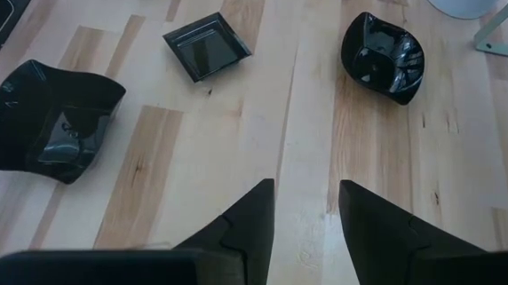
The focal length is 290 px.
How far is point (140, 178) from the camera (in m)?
0.239
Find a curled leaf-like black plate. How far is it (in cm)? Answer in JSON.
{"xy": [381, 50], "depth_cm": 29.5}
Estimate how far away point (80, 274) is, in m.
0.036
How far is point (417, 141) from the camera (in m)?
0.282
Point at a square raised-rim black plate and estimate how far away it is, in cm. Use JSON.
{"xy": [207, 46], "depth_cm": 28.4}
